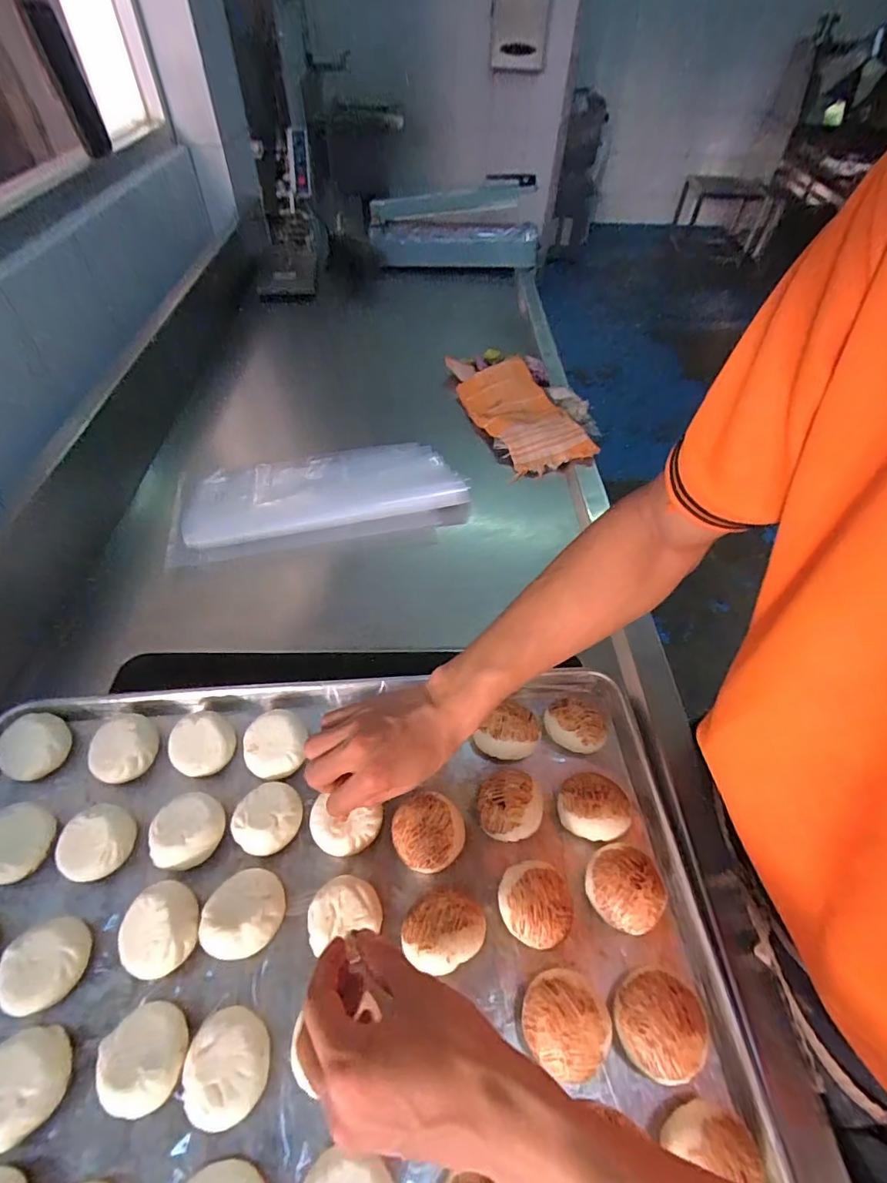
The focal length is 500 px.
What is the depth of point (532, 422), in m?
0.807
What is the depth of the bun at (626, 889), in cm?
40.0
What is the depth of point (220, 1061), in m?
0.313
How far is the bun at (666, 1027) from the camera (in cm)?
35.0
